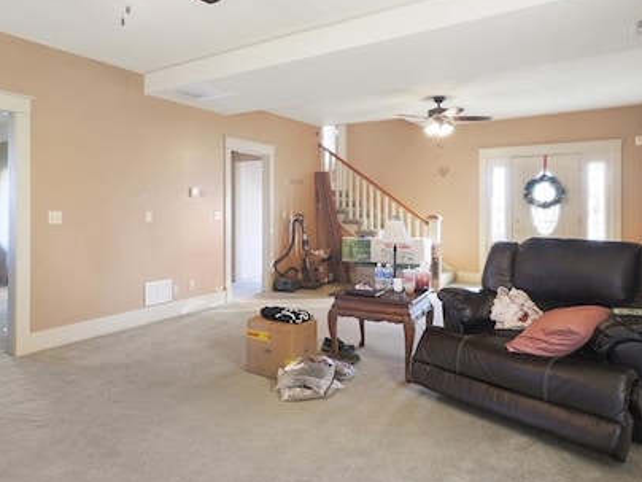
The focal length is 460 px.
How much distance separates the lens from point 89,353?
3898mm

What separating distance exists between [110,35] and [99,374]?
8.99ft

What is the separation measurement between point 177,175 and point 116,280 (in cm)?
137

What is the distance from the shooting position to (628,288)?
9.56 ft

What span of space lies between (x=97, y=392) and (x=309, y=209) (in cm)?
493

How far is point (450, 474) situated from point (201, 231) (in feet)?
13.5

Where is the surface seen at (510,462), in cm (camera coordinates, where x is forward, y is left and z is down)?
(236, -92, 106)

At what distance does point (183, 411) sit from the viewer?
2.85 meters

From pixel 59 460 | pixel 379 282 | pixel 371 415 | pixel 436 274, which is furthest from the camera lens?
pixel 436 274

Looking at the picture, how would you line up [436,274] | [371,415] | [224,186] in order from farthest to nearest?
[436,274] > [224,186] > [371,415]

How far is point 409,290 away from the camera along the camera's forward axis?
11.6 feet

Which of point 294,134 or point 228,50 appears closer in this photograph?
point 228,50

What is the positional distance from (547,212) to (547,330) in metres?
5.39

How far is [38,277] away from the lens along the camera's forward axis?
13.0 ft

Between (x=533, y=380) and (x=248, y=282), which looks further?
(x=248, y=282)

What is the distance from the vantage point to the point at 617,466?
7.60 ft

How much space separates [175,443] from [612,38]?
391cm

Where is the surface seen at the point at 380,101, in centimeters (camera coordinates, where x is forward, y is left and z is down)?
(609, -80, -191)

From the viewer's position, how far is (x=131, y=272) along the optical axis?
4751 millimetres

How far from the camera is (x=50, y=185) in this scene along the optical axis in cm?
399

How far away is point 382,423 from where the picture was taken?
2.72 meters

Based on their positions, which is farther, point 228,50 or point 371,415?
point 228,50

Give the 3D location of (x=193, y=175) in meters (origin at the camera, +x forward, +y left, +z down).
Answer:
(5.40, 1.55, -0.80)
